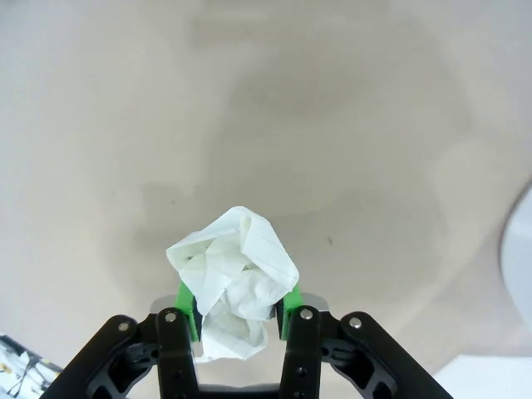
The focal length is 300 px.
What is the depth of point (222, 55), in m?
0.115
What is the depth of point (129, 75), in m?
0.121
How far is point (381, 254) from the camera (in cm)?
16.7
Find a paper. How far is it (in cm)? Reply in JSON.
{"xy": [237, 269], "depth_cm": 11.7}
